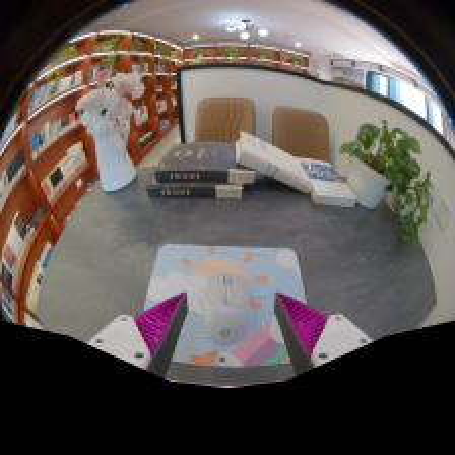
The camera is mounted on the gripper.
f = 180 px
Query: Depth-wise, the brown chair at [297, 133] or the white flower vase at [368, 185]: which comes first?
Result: the white flower vase
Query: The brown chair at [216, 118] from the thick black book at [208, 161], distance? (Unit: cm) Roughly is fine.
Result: 87 cm
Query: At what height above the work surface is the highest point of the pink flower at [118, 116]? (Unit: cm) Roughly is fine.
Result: 25 cm
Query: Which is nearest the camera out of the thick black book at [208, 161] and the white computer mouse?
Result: the white computer mouse
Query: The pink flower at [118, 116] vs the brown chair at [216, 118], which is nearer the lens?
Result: the pink flower
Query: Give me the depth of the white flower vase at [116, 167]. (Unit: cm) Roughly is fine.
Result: 42 cm
